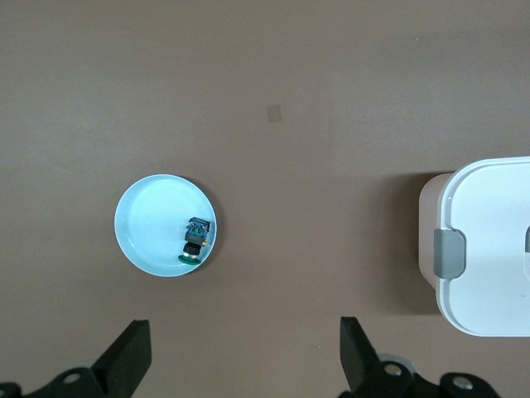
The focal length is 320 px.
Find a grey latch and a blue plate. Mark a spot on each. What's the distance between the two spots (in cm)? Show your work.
Grey latch: pixel (450, 240), depth ≈ 41.1 cm
Blue plate: pixel (155, 209), depth ≈ 58.1 cm
Offset in the image plane ≈ 44.1 cm
Depth offset = 58.1 − 41.1 = 17.0 cm
Distance = √(offset in the image plane² + depth offset²) = √(44.1² + 17.0²) = 47.3 cm
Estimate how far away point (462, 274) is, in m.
0.414
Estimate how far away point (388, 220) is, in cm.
56.2
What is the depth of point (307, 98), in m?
0.547
